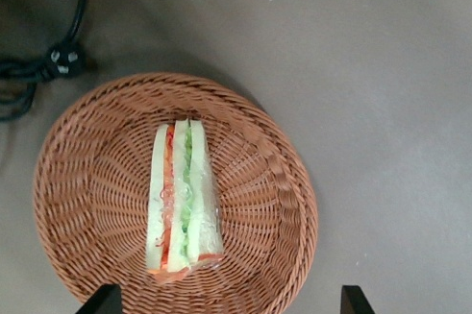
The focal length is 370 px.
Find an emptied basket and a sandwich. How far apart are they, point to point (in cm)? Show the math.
Emptied basket: at (93, 165), depth ≈ 40.8 cm
Sandwich: at (184, 237), depth ≈ 30.5 cm
Offset across the image ≈ 13.5 cm
Depth offset = 40.8 - 30.5 = 10.3 cm
Distance = √(offset across the image² + depth offset²) = √(13.5² + 10.3²) = 17.0 cm
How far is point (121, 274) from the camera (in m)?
0.438
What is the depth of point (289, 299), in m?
0.375
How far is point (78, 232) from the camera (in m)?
0.416
